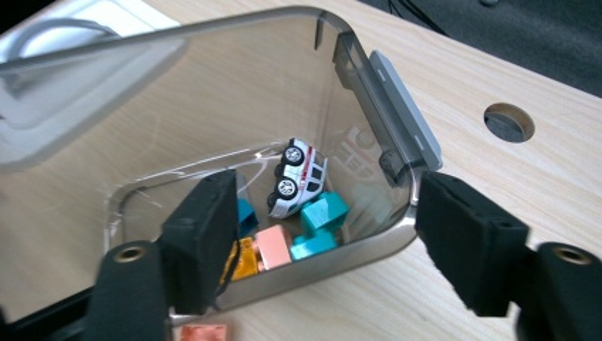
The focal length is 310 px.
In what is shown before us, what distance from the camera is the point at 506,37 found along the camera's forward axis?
1278 millimetres

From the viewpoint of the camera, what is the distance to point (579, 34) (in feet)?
4.217

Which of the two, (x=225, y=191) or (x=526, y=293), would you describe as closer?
(x=526, y=293)

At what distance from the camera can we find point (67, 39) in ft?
1.157

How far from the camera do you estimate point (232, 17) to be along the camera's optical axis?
0.194m

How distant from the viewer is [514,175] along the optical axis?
0.288 m

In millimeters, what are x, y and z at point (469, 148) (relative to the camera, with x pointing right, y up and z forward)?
(166, 21, 301)

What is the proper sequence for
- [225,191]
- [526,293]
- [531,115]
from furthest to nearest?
1. [531,115]
2. [225,191]
3. [526,293]

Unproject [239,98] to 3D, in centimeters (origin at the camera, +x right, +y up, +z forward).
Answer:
(-4.9, 5.7, 24.7)

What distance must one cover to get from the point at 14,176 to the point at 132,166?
0.381 ft

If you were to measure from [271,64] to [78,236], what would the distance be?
0.219 meters

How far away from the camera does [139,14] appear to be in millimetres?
380

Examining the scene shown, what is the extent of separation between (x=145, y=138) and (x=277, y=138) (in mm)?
117

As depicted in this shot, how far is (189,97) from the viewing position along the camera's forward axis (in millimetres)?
233

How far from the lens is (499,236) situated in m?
0.066

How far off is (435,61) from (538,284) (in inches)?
13.60

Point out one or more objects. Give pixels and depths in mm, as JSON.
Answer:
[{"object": "box", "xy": [369, 71], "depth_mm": 176}, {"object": "pink brick", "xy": [273, 246], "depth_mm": 220}, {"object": "white toy car", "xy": [298, 175], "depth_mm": 238}]

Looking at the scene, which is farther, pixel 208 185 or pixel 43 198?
pixel 43 198
